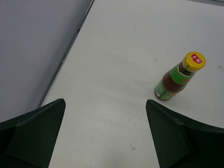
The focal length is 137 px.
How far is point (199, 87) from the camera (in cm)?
39.2
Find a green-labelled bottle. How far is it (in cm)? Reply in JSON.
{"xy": [179, 78], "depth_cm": 25.4}
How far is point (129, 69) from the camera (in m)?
0.427
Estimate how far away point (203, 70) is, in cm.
40.9
